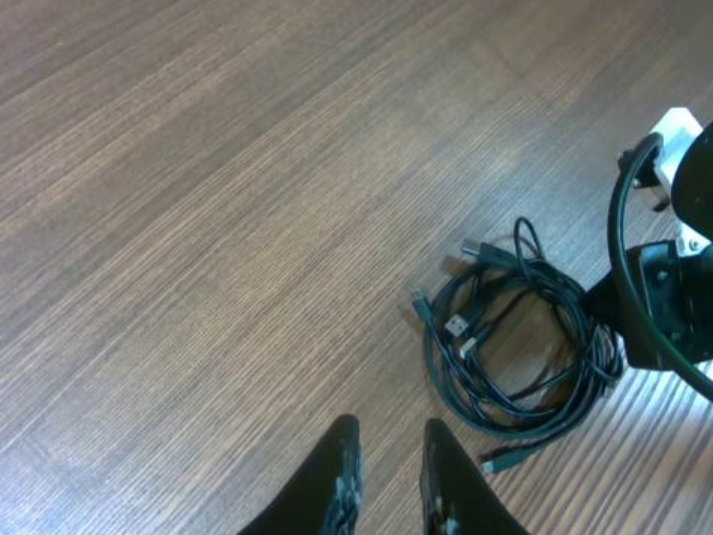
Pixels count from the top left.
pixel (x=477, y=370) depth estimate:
33cm.
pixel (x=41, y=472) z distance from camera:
29cm.
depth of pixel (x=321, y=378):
32cm.
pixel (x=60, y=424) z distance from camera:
30cm.
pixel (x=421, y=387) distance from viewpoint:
33cm.
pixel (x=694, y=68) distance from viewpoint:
45cm.
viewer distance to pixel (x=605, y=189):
39cm.
